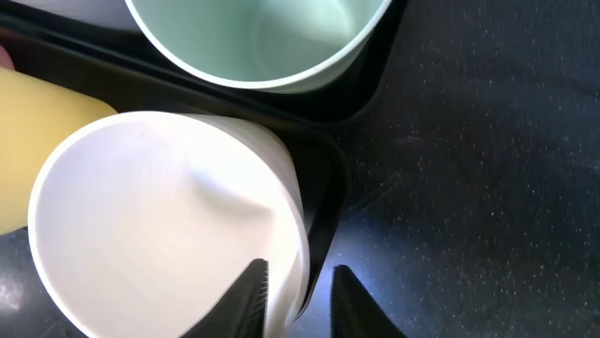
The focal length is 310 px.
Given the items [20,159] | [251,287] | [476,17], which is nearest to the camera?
[251,287]

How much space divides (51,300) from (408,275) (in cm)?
21.5

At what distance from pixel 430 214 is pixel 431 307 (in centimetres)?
5.0

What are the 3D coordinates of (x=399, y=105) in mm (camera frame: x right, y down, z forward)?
(52, -34, 156)

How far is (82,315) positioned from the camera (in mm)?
90

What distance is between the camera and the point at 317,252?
6.49 inches

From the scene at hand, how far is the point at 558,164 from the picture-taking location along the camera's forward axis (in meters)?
0.151

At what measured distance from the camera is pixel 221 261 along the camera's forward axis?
13.7 centimetres

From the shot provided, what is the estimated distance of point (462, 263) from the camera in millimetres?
159

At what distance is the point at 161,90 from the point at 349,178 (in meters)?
0.112

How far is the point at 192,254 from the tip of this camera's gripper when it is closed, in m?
0.056

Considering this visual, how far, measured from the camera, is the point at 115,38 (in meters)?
0.163

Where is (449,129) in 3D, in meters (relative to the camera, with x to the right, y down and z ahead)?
(0.076, -0.022, 0.155)

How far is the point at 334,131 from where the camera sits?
0.160 metres

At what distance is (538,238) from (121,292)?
0.189m

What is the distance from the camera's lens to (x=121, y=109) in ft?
0.568

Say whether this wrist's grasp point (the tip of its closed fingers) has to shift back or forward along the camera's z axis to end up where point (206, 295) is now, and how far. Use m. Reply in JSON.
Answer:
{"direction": "forward", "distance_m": 0.023}

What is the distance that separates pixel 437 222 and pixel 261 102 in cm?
11.1

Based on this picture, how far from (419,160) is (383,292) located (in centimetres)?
7.3

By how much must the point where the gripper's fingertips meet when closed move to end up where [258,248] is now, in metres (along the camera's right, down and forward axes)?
(-0.019, 0.005, 0.046)

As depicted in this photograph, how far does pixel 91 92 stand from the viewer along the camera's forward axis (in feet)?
0.572

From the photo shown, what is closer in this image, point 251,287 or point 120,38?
point 251,287

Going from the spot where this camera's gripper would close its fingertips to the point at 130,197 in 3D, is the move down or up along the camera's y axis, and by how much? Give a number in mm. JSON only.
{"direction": "up", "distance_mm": 21}

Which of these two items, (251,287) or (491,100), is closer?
(251,287)

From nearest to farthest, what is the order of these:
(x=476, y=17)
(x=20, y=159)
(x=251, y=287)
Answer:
(x=251, y=287) → (x=20, y=159) → (x=476, y=17)

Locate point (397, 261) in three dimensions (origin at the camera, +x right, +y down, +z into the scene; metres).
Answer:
(0.053, 0.047, 0.163)

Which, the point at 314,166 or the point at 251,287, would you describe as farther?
the point at 314,166
